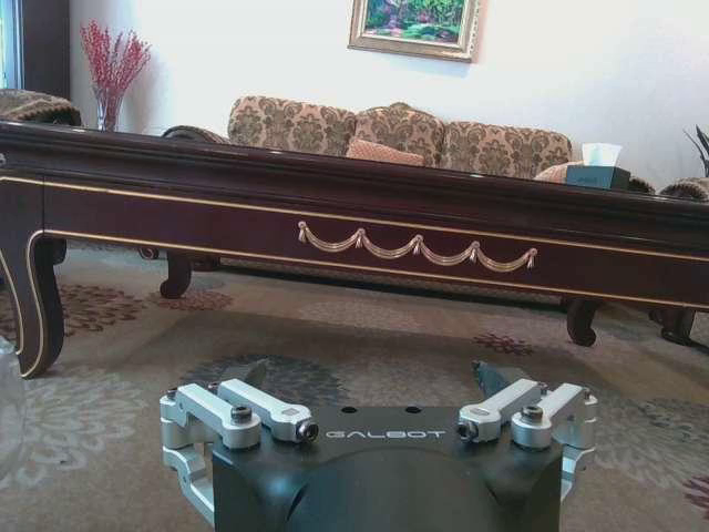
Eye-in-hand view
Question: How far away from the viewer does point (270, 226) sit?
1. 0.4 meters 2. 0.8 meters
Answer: 2.

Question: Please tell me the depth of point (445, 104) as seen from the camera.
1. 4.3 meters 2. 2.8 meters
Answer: 2.

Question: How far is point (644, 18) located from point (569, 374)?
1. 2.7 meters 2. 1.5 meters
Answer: 1.

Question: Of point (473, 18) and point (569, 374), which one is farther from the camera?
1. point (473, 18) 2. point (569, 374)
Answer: 1.

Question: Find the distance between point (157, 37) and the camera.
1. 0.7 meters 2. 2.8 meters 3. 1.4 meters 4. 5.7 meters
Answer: 2.

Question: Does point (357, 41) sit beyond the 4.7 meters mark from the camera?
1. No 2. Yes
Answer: 1.

